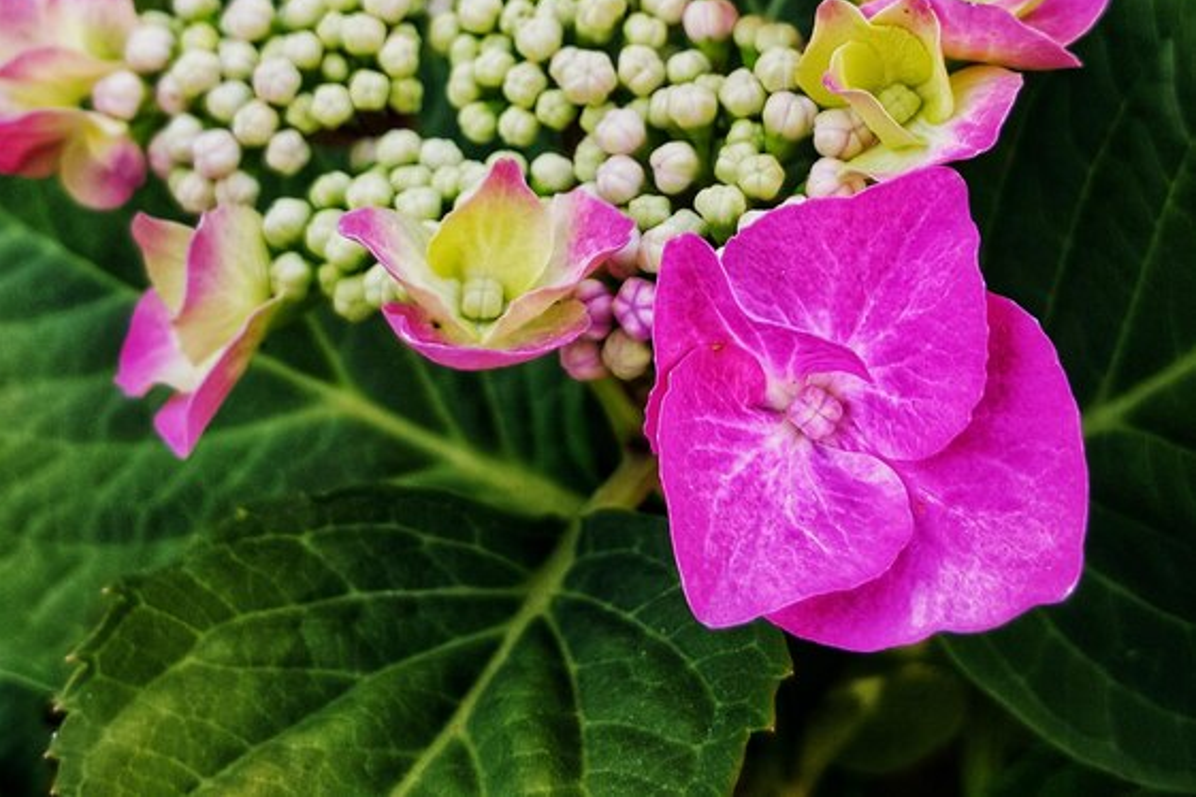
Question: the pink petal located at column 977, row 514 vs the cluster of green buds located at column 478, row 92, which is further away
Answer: The cluster of green buds.

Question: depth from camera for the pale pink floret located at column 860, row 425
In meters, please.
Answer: 0.241 m.

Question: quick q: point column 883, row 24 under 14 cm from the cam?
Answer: No.

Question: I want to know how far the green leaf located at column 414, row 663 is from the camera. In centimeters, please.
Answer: 27.4 cm.

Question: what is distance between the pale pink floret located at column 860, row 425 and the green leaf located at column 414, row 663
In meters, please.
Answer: 0.063 m.

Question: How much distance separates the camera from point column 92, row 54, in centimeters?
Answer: 28.6 cm.

